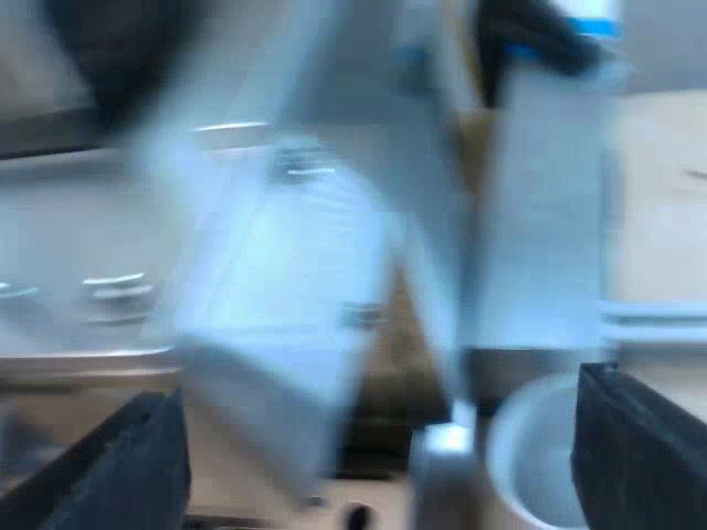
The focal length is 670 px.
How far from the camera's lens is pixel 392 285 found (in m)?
0.307

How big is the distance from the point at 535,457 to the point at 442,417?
0.185 feet

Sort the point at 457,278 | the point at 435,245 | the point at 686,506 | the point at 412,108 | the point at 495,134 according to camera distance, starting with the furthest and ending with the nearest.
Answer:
the point at 495,134 → the point at 457,278 → the point at 435,245 → the point at 412,108 → the point at 686,506

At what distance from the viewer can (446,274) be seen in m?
0.383

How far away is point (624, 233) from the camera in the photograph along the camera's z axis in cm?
50.1

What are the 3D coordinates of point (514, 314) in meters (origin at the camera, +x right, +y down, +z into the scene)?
(0.088, 0.022, 0.395)

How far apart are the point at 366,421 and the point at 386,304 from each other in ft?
0.367

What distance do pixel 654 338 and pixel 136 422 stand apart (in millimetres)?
391

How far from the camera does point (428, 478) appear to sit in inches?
14.80

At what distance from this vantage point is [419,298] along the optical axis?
0.324 meters

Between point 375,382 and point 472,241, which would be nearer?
point 375,382

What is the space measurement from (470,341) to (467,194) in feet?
0.413

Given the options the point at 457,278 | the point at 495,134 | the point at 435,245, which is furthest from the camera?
the point at 495,134

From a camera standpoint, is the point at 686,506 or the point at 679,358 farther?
the point at 679,358

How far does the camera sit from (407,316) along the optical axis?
327mm

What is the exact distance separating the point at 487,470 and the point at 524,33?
32.1 cm

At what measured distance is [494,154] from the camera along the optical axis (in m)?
0.481

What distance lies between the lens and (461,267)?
0.424 meters

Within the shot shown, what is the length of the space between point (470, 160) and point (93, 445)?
1.460 ft

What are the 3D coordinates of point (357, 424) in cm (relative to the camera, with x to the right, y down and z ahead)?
(-0.4, 8.9, 40.5)

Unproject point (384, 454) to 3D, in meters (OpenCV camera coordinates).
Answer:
(0.012, 0.102, 0.388)

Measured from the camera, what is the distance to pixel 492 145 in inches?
19.50

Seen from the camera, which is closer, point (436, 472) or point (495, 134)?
point (436, 472)
